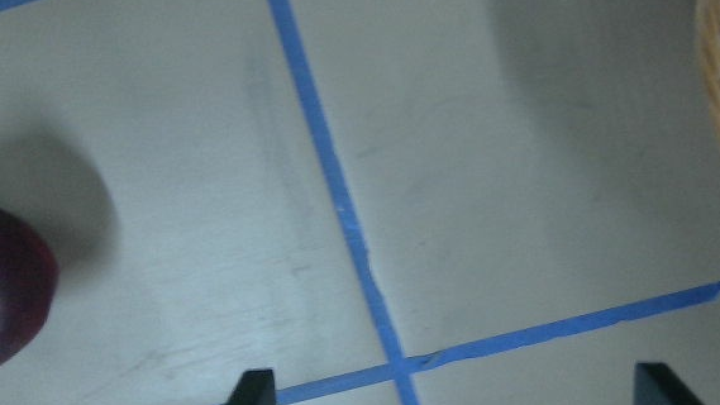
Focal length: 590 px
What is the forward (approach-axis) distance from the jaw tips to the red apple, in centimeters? 12.2 cm
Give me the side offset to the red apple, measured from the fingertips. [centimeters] left: 19.4 cm
